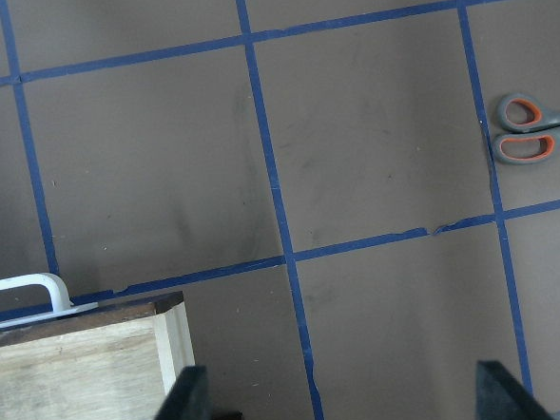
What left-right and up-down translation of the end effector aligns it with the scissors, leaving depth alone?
Right: 25.5 centimetres; up: 12.0 centimetres
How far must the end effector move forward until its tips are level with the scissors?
34.9 centimetres
